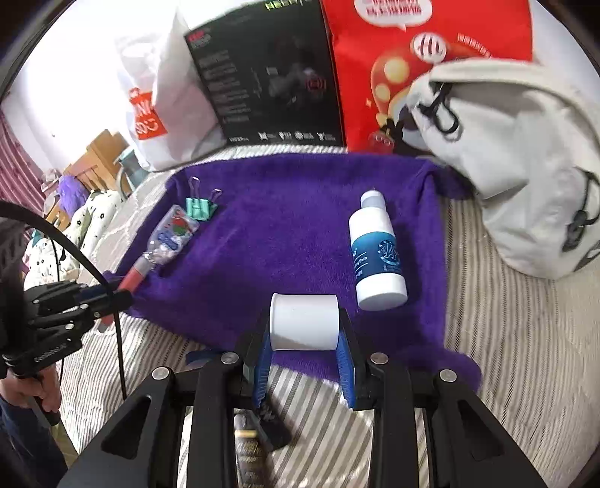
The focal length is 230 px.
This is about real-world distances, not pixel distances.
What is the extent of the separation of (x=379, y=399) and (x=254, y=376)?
4.2 cm

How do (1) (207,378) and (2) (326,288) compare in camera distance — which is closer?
(1) (207,378)

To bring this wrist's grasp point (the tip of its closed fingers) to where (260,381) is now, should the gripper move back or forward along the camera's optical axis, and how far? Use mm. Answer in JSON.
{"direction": "back", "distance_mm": 58}

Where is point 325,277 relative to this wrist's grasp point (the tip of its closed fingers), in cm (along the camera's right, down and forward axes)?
(1.6, -1.8, 6.3)

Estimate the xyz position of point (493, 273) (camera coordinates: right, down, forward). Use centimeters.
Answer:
(17.7, 1.6, 16.2)

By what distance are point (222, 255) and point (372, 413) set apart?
0.200m

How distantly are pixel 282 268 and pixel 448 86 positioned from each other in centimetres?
21.3

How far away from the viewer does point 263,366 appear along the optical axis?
0.081m

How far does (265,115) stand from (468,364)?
372 mm

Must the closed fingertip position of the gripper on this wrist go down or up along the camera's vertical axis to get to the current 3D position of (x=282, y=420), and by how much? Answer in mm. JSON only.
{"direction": "down", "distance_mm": 86}

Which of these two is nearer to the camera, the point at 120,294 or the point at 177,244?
the point at 120,294

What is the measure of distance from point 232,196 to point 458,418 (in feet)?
0.979

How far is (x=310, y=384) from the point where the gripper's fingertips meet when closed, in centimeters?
6.3

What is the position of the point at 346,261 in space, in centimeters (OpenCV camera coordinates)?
(3.6, 0.5, 19.7)

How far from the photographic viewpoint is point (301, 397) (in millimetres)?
146

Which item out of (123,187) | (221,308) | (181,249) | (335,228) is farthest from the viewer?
(123,187)

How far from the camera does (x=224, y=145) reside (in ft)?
1.225

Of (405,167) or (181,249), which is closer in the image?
(405,167)

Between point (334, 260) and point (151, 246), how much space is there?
0.660ft

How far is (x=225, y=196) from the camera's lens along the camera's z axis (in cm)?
28.1

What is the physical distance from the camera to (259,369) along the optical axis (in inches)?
2.83

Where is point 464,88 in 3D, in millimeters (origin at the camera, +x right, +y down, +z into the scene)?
(121, -127, 107)

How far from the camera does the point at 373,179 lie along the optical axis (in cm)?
22.7

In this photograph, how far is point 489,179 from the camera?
0.128m

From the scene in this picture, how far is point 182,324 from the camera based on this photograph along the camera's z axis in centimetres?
15.9

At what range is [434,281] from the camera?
0.143 m

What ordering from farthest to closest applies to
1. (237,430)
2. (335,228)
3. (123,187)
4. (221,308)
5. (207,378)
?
(123,187)
(335,228)
(221,308)
(237,430)
(207,378)
